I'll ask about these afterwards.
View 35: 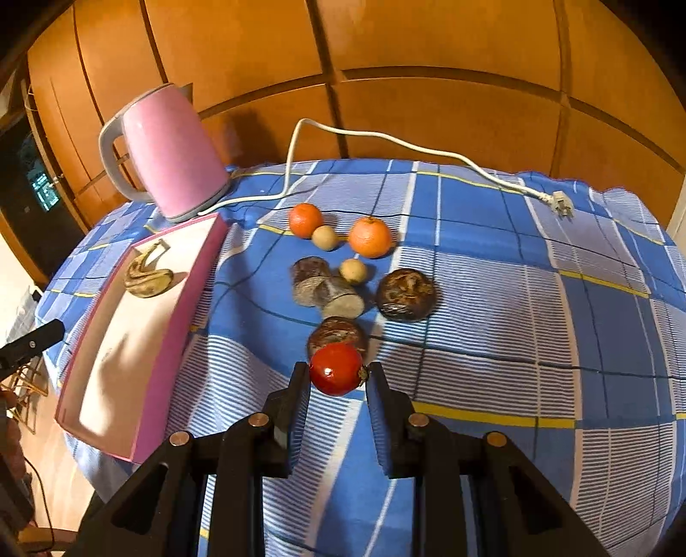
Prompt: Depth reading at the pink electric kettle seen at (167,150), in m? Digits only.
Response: 0.293

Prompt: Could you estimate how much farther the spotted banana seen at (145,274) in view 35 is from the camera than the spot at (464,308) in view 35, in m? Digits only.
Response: 0.059

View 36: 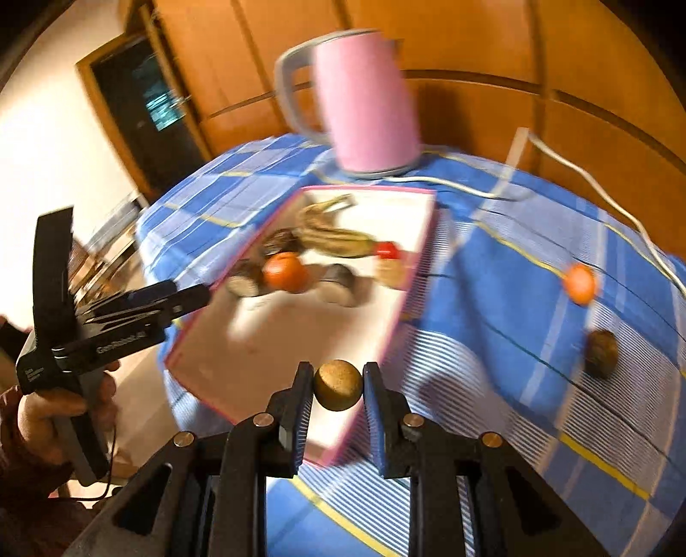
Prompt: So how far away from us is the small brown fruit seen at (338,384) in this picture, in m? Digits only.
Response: 0.107

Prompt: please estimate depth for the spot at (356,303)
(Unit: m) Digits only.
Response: 0.235

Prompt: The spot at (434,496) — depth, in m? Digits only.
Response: 0.046

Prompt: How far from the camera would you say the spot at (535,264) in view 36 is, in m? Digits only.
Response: 0.217

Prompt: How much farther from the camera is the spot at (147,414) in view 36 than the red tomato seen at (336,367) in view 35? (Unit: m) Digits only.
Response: 0.704

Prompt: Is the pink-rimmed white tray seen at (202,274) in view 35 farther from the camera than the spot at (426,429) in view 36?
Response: yes

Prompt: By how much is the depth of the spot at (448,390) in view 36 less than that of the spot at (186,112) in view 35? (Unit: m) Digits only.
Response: 0.129

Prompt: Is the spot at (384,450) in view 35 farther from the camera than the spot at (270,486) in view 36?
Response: no

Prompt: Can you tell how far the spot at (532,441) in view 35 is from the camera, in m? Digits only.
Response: 0.119

